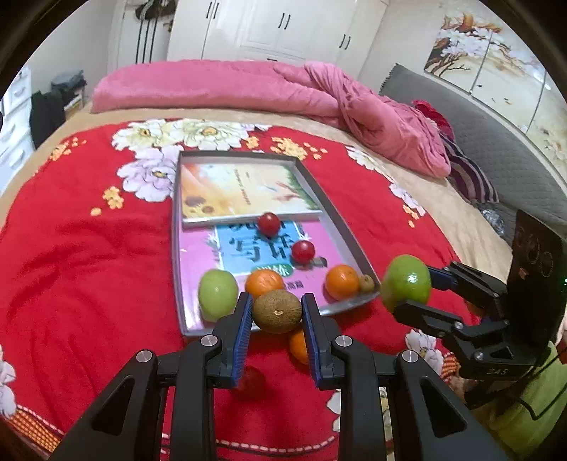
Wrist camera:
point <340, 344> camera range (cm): 7.3
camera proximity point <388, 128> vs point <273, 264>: point <273, 264>
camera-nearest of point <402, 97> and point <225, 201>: point <225, 201>
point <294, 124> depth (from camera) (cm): 63.4
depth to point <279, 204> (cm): 31.8
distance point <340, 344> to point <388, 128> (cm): 73.8
